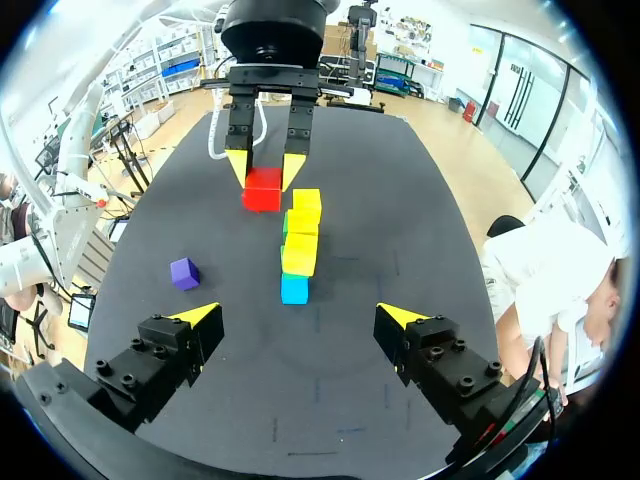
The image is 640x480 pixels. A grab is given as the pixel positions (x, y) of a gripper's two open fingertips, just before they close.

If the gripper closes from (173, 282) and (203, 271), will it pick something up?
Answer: Yes

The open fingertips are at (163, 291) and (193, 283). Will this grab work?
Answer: No

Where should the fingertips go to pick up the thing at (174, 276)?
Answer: [[171, 288], [207, 267]]

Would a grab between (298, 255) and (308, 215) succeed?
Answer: No

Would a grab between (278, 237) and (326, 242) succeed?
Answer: Yes

